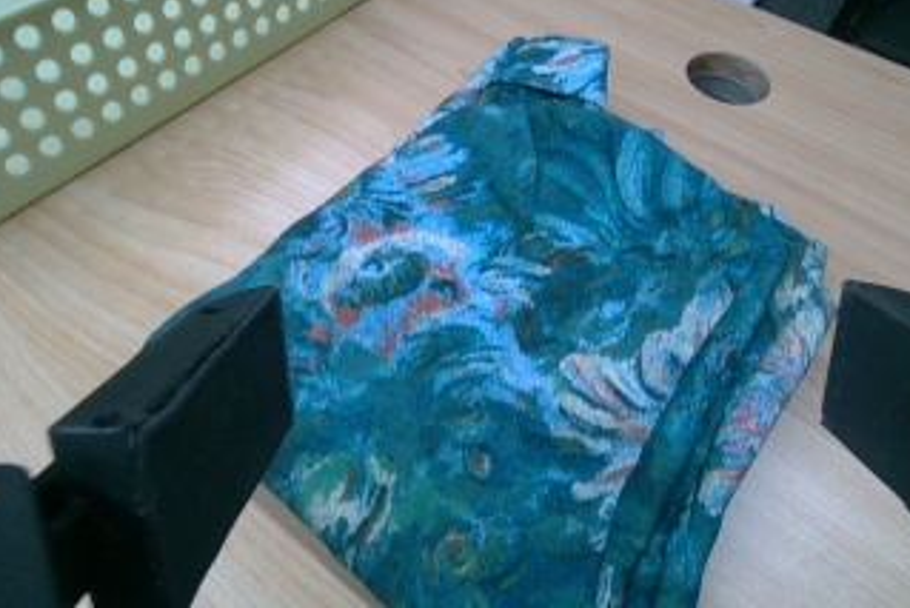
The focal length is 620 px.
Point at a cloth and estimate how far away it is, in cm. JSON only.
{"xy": [557, 312], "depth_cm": 24.4}
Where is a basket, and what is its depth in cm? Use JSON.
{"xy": [75, 29], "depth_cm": 25.0}
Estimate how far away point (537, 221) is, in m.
0.27
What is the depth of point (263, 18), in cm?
32.6
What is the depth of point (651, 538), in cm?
18.7
